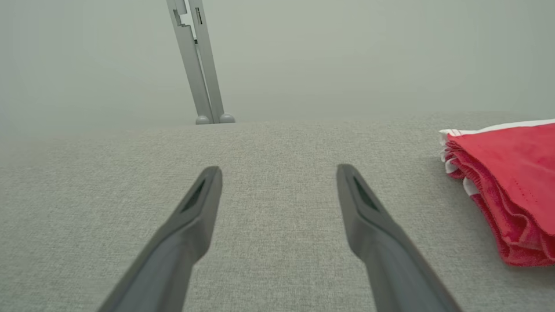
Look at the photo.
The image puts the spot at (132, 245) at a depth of 24 cm.
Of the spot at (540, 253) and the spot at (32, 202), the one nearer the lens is the spot at (540, 253).
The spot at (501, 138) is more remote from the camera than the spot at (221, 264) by 3 cm.
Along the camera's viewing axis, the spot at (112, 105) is 76 cm out.
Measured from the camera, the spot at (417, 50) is 66 cm away.
